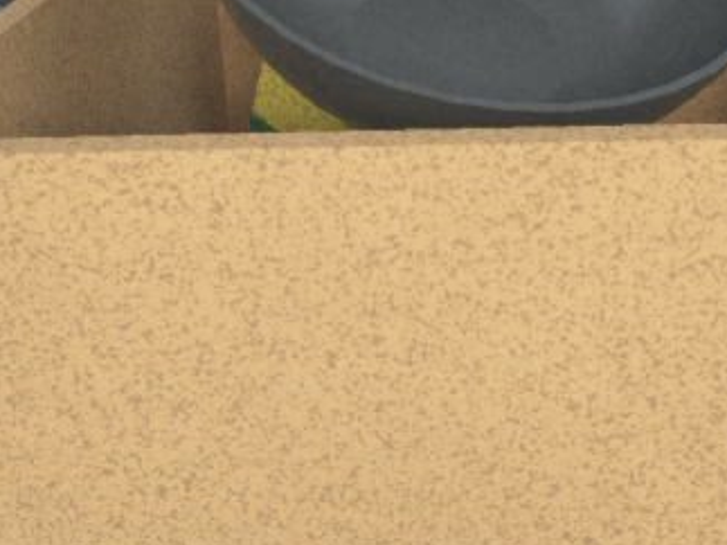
range the surface at [237, 64] to the surface at [174, 127] ... 11.8 centimeters
range the surface at [266, 316] to the surface at [536, 332] ... 5.9 centimeters
range the surface at [473, 420] to the surface at [424, 158] ... 6.4 centimeters
the surface at [237, 64] range from camera ... 65.2 centimeters
the surface at [266, 316] depth ... 27.0 centimeters
